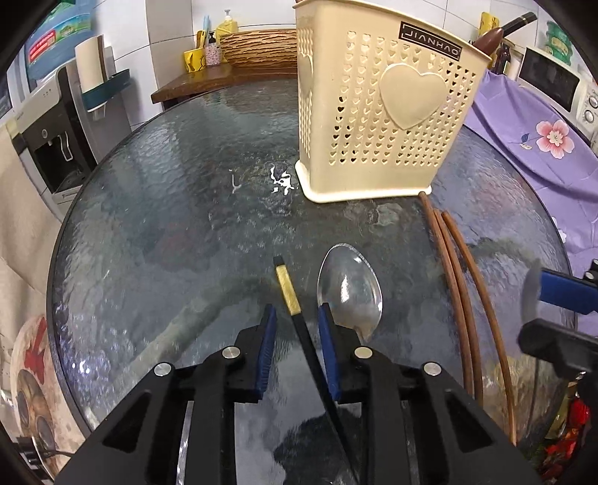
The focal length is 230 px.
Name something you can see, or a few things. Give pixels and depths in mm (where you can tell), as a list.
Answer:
- gold band (288,291)
- glass bench (168,231)
- metal spoon (350,287): 124 mm

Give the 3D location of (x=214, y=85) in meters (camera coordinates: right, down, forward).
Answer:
(-0.246, -0.484, 0.510)

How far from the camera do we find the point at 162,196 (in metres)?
0.190

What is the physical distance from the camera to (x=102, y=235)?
0.162 m

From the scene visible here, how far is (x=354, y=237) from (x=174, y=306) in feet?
0.444

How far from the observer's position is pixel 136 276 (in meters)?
0.141

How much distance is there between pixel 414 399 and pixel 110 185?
0.341 meters

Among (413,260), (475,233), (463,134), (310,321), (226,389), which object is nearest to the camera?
(226,389)

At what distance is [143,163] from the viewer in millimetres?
229

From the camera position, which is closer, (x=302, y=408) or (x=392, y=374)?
(x=392, y=374)

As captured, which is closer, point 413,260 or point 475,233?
point 413,260

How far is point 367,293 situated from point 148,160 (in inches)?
11.46

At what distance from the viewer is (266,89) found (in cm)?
38.9

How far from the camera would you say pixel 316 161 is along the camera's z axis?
0.512ft

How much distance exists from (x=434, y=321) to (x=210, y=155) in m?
0.265

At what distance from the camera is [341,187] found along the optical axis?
17.9 centimetres

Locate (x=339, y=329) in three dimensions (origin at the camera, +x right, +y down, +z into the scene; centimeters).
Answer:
(1.9, 3.6, 9.9)

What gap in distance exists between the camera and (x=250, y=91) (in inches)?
14.99
